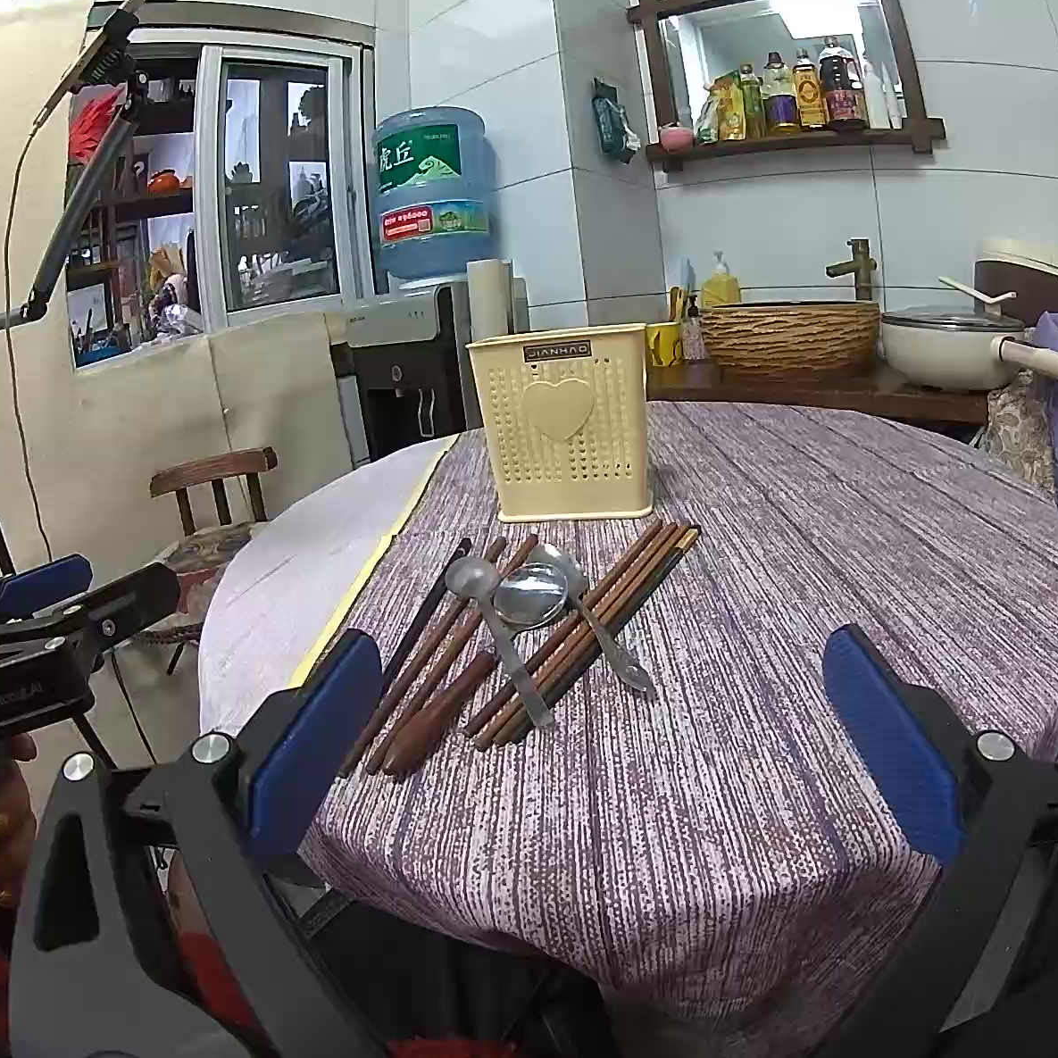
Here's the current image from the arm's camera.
narrower than 290 mm, the cream perforated utensil holder at (564, 395)? (Y/N)
Answer:
Y.
nearer the camera? the cream perforated utensil holder at (564, 395) or the pot at (966, 350)
Answer:
The cream perforated utensil holder.
